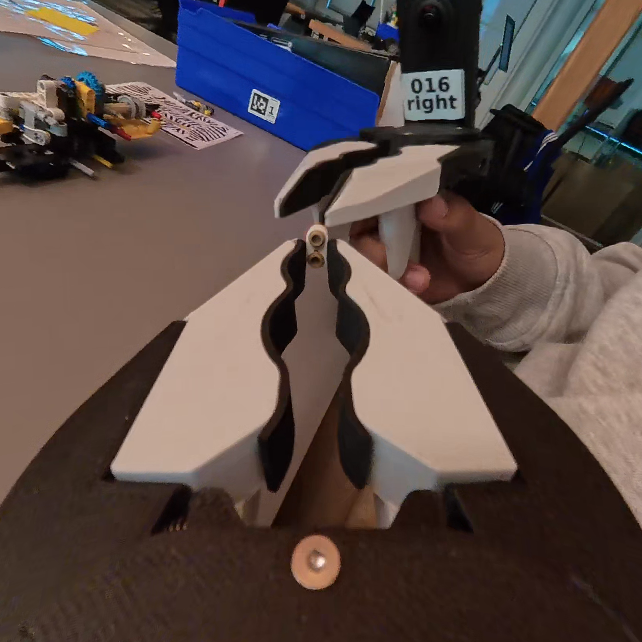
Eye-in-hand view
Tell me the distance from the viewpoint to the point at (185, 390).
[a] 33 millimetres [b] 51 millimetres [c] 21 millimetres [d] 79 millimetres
d
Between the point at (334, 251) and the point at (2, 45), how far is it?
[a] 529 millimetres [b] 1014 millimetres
a
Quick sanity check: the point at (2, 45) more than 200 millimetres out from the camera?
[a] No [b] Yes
b
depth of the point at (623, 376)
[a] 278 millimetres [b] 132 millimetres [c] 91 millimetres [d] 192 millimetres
d
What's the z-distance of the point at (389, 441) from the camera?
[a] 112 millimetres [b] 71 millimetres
b
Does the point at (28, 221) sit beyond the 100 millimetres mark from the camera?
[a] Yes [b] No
a
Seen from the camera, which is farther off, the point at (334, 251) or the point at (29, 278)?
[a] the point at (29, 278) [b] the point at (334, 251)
a
